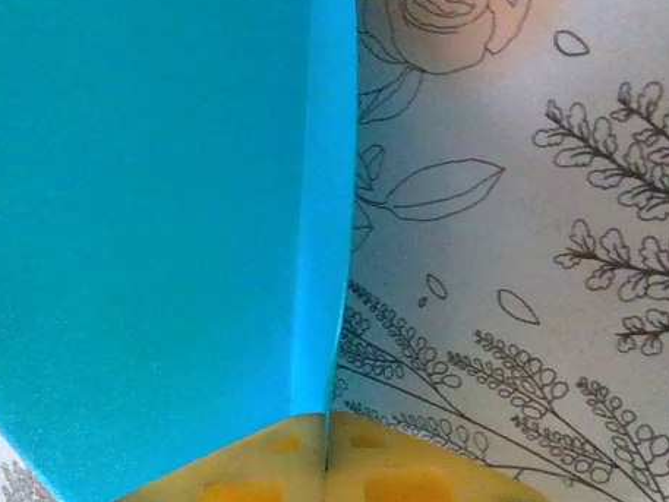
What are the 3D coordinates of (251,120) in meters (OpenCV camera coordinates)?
(-0.013, -0.020, 0.086)

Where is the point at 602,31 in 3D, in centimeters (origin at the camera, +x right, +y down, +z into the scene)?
(3.3, -2.7, 6.9)

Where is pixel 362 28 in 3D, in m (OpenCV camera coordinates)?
(0.004, -0.035, 0.090)

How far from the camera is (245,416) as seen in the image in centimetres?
10.2

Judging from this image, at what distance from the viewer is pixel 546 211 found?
0.08 meters

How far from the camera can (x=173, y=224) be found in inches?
3.42

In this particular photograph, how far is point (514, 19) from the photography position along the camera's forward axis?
7.5 cm

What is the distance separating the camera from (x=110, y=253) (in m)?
0.09

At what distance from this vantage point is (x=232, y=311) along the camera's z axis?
0.09 m

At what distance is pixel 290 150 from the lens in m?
0.09

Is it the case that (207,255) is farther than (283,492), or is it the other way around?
(207,255)

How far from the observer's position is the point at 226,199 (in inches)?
3.49

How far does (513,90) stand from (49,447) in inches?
3.59

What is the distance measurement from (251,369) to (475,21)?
2.58 inches

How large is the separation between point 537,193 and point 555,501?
0.155 feet

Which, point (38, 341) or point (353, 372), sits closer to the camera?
point (38, 341)

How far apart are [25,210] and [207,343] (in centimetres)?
3.5

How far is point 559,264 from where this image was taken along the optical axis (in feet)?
0.26

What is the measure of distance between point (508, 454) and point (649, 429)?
0.02 metres

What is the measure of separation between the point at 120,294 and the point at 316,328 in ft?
0.10

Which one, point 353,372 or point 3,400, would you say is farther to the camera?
point 353,372
